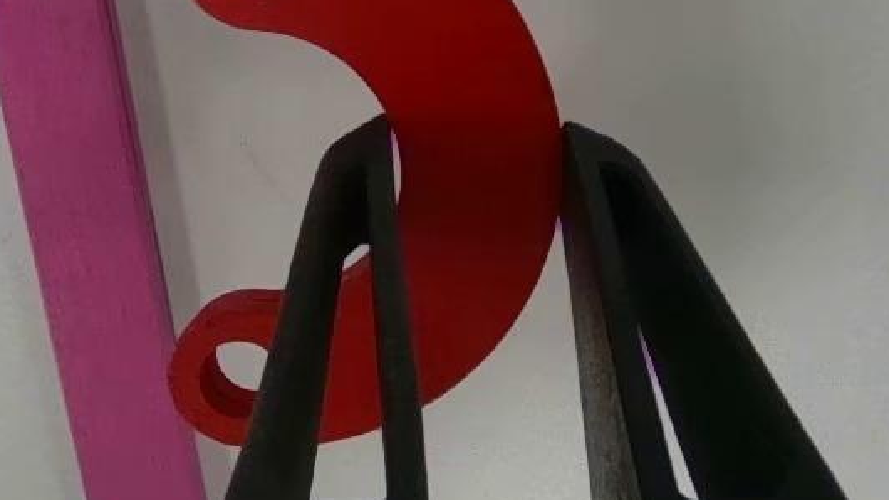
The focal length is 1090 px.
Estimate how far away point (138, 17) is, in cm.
16.7
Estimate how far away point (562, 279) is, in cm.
17.4
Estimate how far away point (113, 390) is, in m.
0.174
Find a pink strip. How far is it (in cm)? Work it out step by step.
Location: (52, 27)
Edges: (44, 298), (161, 274)
Apparent size = √((161 − 44)² + (298 − 274)²) = 119 px
Real size ≈ 1.9 cm
Depth = focal length × real size / apparent size = 1090 × 1.9 / 119 = 17.4 cm
